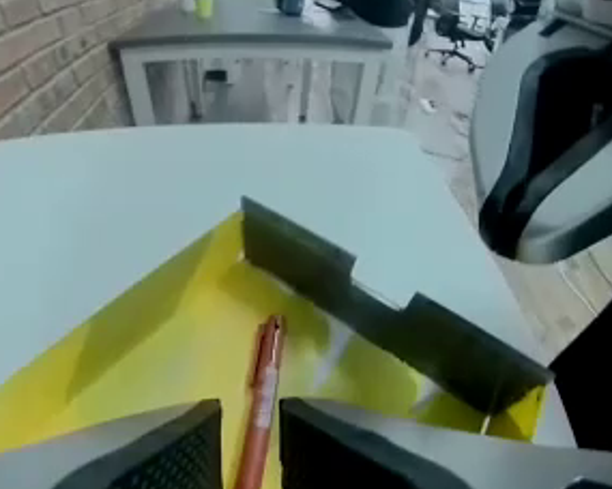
is the spot at (198, 54) nearer to camera compared to the spot at (76, 267)
Options: No | Yes
Answer: No
From the camera, how far is the red pen at (265, 352)?
Options: 30 cm | 17 cm
Answer: 17 cm
Please compare the yellow box at (106, 352) and the spot at (76, 318) and say which is nearer to the camera.
Options: the spot at (76, 318) | the yellow box at (106, 352)
Answer: the yellow box at (106, 352)
How far does the spot at (318, 54) lie from the point of view of this shot?
Options: 83 cm | 162 cm | 42 cm | 21 cm
Answer: 83 cm
What depth would a depth sensor at the camera report for the spot at (460, 412)?
Options: 17 cm | 27 cm
Answer: 17 cm
The spot at (237, 106) is how far from the camera?
Options: 399 cm | 212 cm
Answer: 212 cm
how far away is the spot at (314, 342) from the camera in this shot
Options: 33 cm | 19 cm | 11 cm
Answer: 19 cm
